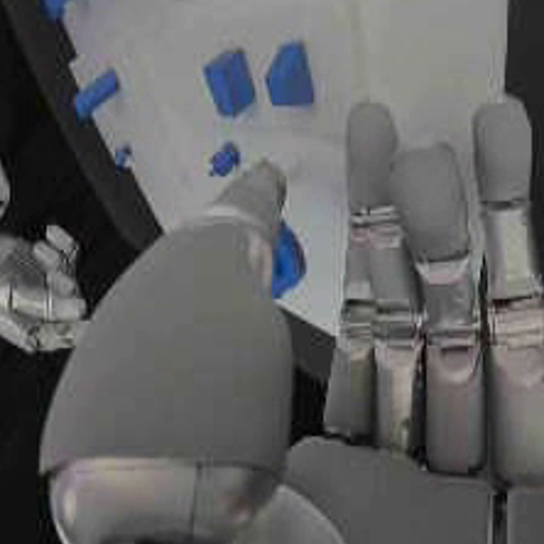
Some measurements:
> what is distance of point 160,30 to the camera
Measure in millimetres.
182
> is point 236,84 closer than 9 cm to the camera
No
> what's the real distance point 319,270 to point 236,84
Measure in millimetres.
120
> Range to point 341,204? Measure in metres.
0.170
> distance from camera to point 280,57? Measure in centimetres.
11.8
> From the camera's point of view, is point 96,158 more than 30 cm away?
Yes
